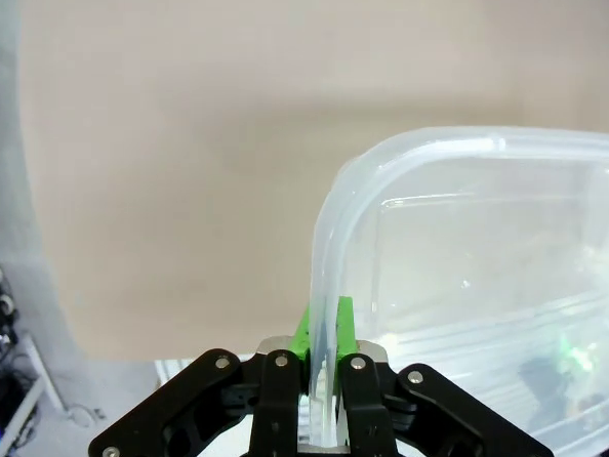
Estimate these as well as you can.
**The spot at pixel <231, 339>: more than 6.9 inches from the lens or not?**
Yep.

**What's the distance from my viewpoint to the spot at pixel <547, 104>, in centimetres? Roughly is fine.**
The camera is 36 centimetres from the spot at pixel <547, 104>.

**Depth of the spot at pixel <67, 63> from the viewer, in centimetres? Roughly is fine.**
Around 29 centimetres.

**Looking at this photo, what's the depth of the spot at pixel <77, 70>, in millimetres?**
About 297 millimetres from the camera.

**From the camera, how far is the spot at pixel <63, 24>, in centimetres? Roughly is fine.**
Estimated at 28 centimetres.

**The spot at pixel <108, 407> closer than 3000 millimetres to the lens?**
Yep.

